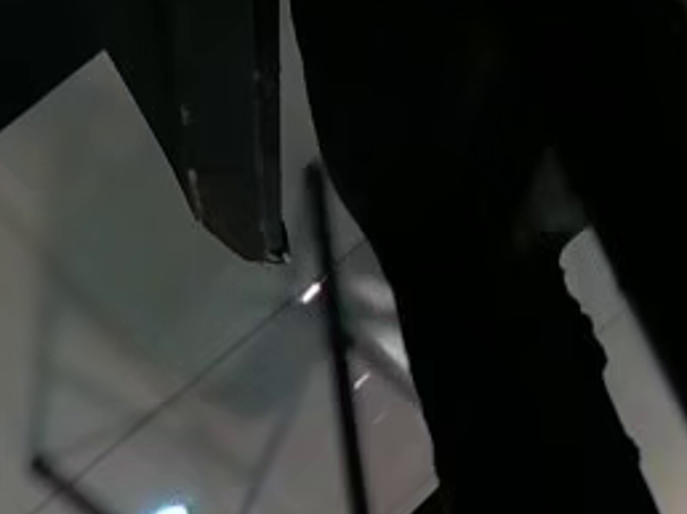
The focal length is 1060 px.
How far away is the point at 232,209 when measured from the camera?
90 millimetres

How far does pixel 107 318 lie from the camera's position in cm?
91.3

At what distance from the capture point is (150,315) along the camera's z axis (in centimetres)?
93.6

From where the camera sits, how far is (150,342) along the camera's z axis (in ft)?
3.11

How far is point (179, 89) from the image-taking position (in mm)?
78

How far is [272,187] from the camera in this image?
0.294 feet
